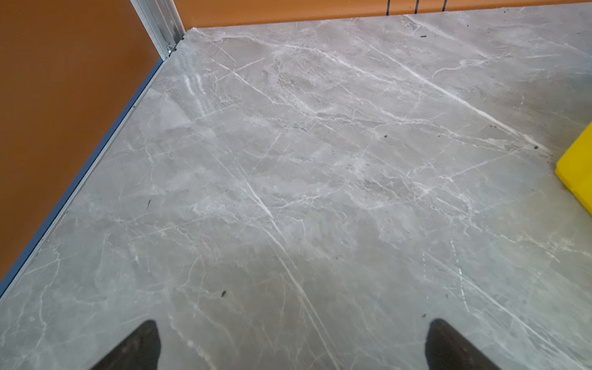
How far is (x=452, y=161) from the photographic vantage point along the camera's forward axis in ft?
0.722

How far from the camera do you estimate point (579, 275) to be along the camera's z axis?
0.533 ft

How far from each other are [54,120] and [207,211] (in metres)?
0.194

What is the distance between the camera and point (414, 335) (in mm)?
158

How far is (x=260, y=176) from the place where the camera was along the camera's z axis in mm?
241

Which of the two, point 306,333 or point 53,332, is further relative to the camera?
point 53,332

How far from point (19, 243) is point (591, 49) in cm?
56.3

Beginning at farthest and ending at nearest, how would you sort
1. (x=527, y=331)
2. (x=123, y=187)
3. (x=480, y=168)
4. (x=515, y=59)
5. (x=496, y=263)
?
1. (x=515, y=59)
2. (x=123, y=187)
3. (x=480, y=168)
4. (x=496, y=263)
5. (x=527, y=331)

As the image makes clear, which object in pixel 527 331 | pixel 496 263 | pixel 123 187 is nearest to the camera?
pixel 527 331

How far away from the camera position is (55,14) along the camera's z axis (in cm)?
27.9

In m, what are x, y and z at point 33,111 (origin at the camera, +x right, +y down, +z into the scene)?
(-0.247, -0.065, 0.259)

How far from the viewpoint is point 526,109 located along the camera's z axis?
238mm

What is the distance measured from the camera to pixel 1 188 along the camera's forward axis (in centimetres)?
23.4

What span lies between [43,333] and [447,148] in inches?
12.75

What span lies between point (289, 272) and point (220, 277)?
0.049 m

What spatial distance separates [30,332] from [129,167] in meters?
0.137

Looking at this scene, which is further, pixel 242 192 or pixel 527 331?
pixel 242 192

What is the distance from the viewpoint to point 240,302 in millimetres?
183

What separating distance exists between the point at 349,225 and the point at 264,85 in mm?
191

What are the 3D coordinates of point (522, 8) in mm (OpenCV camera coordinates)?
(278, -202, 331)

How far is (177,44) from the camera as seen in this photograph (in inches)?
16.19

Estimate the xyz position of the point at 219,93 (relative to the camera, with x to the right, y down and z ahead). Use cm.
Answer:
(-9.0, -10.0, 32.0)

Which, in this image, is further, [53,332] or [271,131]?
[271,131]
